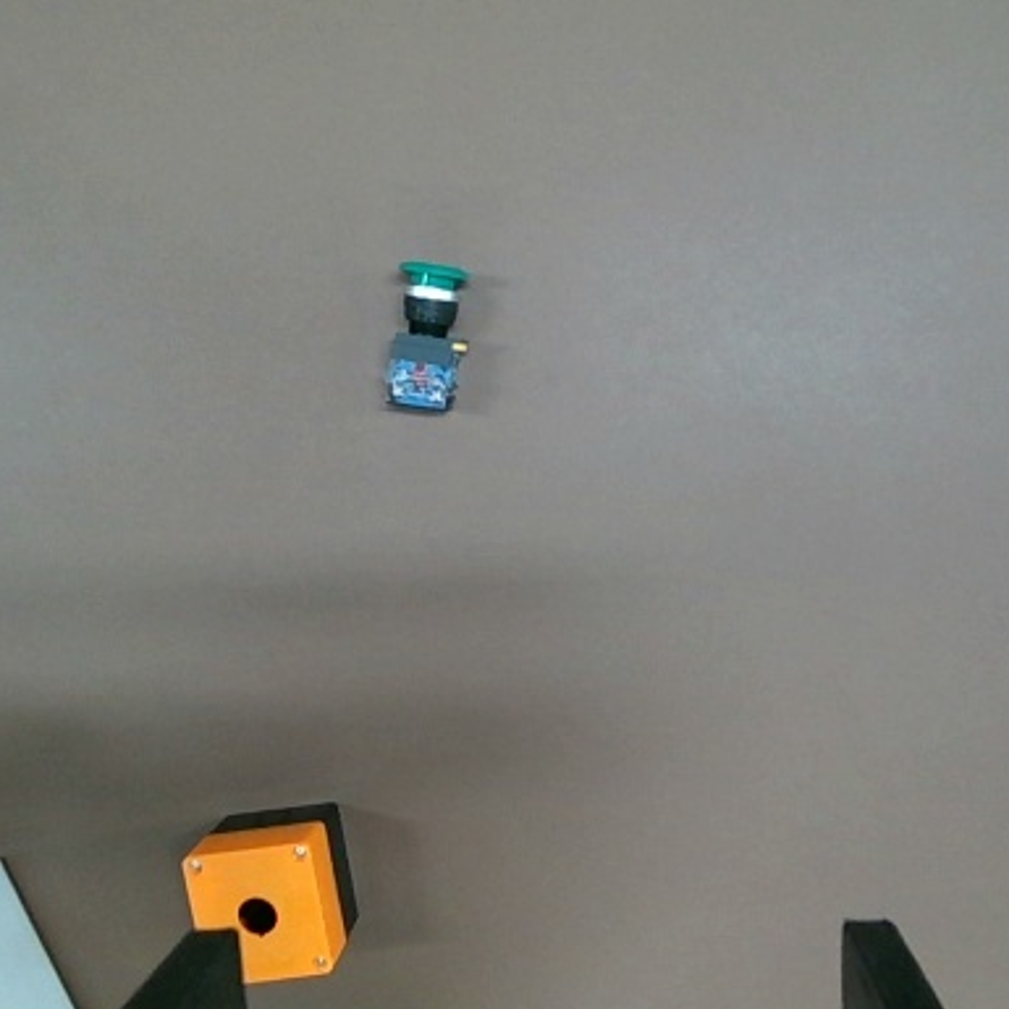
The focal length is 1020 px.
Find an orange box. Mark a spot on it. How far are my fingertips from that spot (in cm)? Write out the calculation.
Where the fingertips would meet: pixel (545, 942), depth ≈ 16.4 cm
Orange box: pixel (266, 876), depth ≈ 56.2 cm
Forward = object depth − fingertip depth = 56.2 − 16.4 = 39.8 cm
Right of the fingertips ≈ -18.1 cm
Down from the fingertips ≈ 10.9 cm
Straight-line distance = √(forward² + right² + down²) = √(39.8² + (-18.1)² + 10.9²) = 45.1 cm
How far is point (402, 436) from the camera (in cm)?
58.9
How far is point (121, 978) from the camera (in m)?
0.636
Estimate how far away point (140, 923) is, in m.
0.632
